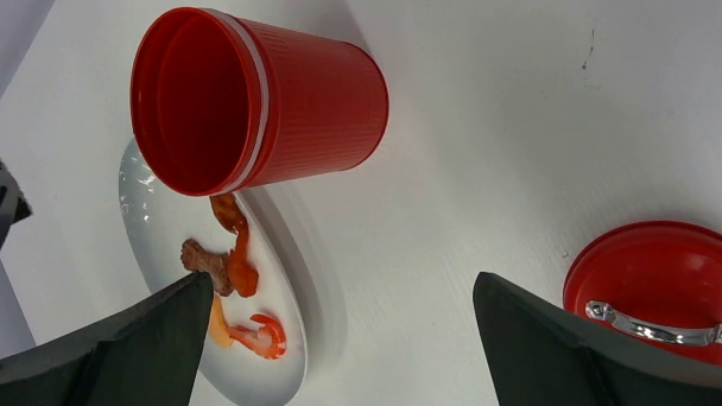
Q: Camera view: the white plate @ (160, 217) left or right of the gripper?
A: left
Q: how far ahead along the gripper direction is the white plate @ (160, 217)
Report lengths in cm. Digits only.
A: 26.0
